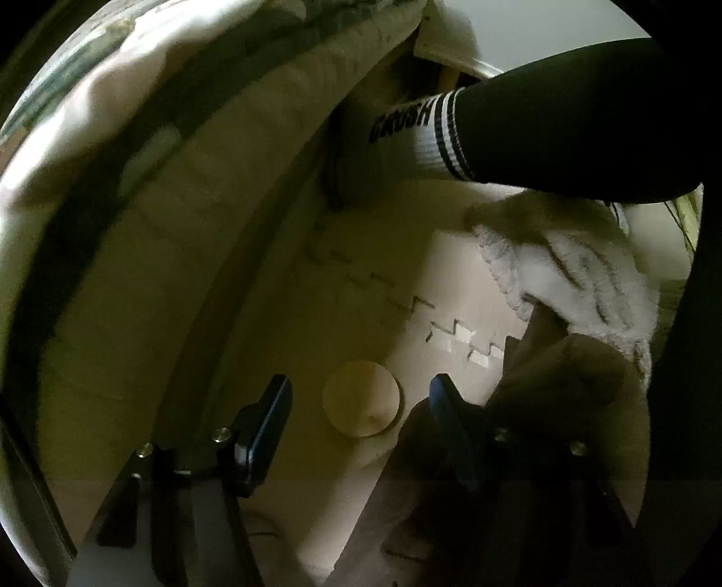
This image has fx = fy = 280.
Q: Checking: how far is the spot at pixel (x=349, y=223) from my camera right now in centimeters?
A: The depth is 29.0 cm.
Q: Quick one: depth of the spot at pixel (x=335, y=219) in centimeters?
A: Maybe 28.9 cm.
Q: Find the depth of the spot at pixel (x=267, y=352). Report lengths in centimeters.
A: About 25.7 cm.
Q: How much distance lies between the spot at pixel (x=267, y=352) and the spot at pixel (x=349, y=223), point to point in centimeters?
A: About 15.9 cm.
